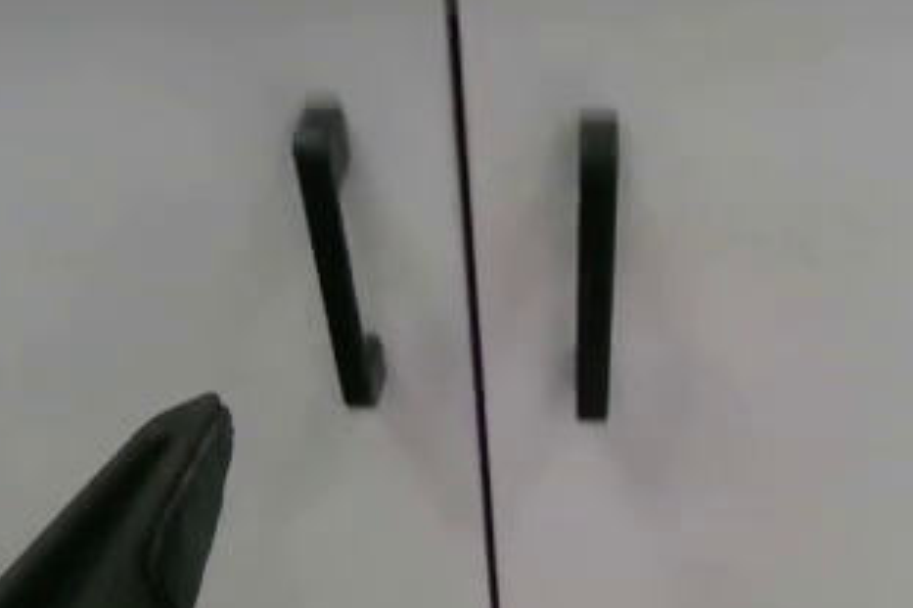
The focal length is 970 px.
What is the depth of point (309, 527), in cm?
38.5
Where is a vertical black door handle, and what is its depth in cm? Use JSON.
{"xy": [321, 136], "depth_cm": 26.3}
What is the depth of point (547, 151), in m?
0.28
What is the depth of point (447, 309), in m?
0.32
